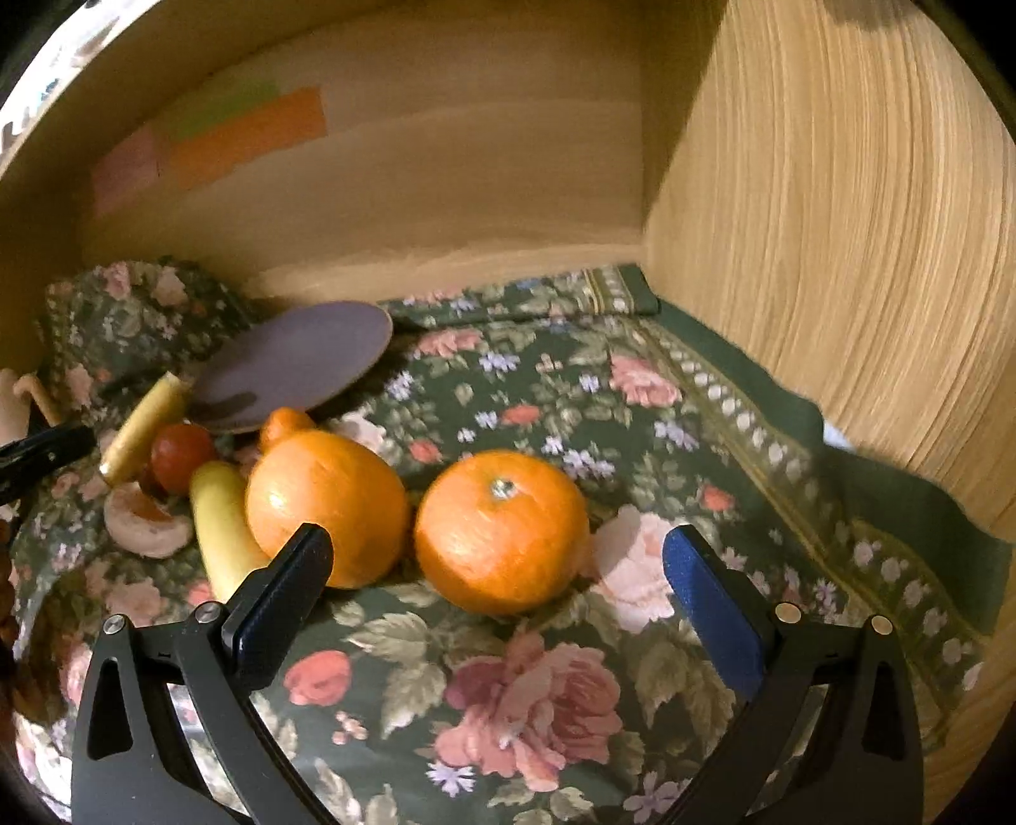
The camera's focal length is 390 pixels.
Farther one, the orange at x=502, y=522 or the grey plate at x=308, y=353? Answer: grey plate
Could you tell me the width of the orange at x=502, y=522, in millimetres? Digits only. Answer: 60
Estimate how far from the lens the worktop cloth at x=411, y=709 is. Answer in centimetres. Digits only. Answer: 10.1
